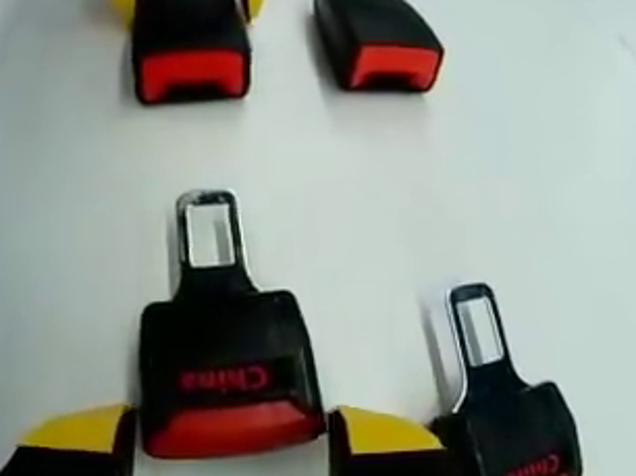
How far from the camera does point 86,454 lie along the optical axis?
0.074 metres

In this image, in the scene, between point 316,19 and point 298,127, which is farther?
point 316,19

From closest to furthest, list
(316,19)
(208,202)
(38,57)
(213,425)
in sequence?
(213,425) < (208,202) < (38,57) < (316,19)

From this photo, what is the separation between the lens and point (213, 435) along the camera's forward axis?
101 mm

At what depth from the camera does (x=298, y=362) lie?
0.115 m

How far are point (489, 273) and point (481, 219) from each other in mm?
26

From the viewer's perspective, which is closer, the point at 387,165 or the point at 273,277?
the point at 273,277

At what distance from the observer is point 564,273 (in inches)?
7.54

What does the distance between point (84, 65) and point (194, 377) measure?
17.0cm

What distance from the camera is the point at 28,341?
127mm

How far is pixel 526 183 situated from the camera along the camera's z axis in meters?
0.210

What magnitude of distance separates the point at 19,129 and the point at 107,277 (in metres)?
0.089

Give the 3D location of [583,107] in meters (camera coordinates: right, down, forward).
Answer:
(0.192, -0.083, 0.261)

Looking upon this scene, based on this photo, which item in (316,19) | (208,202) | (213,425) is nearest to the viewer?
(213,425)

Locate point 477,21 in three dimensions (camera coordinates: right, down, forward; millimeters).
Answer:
(122, -148, 276)

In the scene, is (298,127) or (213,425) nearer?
(213,425)

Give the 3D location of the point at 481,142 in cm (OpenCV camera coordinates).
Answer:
(8.7, -4.7, 21.6)

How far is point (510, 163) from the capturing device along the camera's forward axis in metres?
0.214

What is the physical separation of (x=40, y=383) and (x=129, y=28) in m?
0.188

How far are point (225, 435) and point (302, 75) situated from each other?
17.1 cm

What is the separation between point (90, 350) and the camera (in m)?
0.132

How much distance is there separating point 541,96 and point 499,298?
0.151 metres

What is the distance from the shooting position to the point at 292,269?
16.3 centimetres
